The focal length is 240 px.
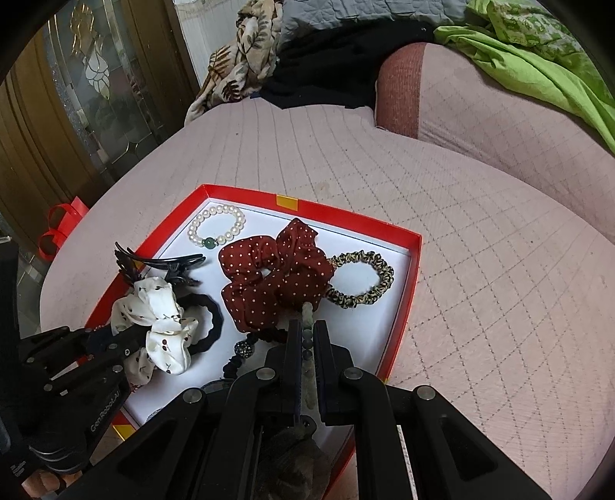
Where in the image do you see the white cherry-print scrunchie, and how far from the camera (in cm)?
(162, 323), 13.5 cm

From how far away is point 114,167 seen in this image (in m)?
0.648

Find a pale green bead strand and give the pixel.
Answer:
[308,319]

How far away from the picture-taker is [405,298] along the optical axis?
16.4 cm

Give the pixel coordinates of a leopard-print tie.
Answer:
(365,277)

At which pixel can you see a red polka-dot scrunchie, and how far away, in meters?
(277,273), 0.168 meters

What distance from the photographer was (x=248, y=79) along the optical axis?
510 mm

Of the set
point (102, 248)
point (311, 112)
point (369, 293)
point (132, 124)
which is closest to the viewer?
point (369, 293)

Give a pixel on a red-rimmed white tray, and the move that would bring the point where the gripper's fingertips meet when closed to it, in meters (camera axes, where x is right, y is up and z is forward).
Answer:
[400,308], offset (0.073, 0.004, 0.037)

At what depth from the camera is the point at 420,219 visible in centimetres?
22.9

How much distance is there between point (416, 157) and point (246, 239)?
0.290 m

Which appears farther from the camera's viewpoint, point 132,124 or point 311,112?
point 132,124

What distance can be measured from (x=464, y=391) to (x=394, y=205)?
0.663ft

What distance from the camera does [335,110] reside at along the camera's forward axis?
0.420 metres

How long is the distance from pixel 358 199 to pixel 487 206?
0.177 m

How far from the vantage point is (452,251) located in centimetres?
20.0

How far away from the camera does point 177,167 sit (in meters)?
0.388

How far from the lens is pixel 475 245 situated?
199 millimetres

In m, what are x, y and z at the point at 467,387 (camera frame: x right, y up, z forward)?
(0.125, -0.093, 0.128)

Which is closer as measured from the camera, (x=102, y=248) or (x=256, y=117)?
(x=102, y=248)

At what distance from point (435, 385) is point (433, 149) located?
36.9cm

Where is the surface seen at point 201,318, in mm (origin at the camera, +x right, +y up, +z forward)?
(-86, -45, 183)
